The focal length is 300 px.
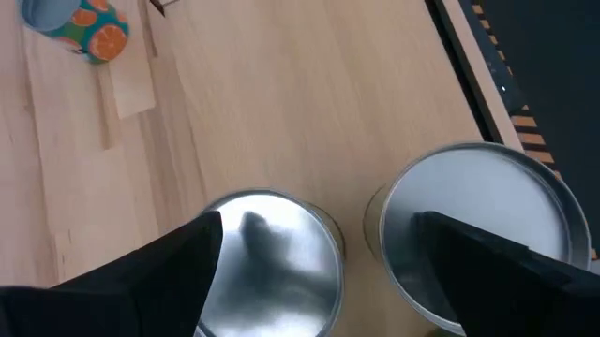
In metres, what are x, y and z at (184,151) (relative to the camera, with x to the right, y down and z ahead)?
(-0.107, -0.019, 0.287)

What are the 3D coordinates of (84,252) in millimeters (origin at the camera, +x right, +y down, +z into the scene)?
(-202, 76, 288)

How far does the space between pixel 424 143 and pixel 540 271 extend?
6.11 inches

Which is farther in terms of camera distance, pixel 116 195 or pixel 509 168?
pixel 116 195

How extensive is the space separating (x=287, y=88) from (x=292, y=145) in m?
0.045

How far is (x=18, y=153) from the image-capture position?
316 millimetres

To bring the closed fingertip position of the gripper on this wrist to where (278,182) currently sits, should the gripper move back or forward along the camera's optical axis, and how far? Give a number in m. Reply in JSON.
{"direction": "forward", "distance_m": 0.113}

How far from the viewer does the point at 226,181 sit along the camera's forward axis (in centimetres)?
23.0

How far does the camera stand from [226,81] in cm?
24.1

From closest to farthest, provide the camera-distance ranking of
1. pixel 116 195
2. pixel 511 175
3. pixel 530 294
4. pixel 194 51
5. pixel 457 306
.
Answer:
1. pixel 530 294
2. pixel 457 306
3. pixel 511 175
4. pixel 194 51
5. pixel 116 195

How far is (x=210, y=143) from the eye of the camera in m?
0.236

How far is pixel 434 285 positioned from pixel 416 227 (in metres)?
0.021

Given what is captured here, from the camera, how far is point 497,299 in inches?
2.87

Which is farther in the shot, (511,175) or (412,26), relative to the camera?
(412,26)

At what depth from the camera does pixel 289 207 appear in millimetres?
123

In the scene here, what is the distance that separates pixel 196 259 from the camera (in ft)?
0.279

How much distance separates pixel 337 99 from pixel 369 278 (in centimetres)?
12.7

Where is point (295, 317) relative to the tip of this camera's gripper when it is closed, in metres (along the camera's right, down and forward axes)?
(-0.012, 0.037, 0.006)

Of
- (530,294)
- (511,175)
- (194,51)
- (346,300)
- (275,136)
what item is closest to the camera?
(530,294)

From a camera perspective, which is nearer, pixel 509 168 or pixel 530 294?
pixel 530 294

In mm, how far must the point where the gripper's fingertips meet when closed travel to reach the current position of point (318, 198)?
107

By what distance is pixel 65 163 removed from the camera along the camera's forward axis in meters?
0.306

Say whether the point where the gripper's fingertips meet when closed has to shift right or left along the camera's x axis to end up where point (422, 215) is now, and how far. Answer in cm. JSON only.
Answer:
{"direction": "right", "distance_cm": 3.4}

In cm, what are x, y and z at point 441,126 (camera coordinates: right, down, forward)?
(9.8, -3.1, 20.9)

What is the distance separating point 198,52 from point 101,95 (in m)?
0.136

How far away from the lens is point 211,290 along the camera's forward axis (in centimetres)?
12.1

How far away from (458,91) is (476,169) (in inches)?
4.65
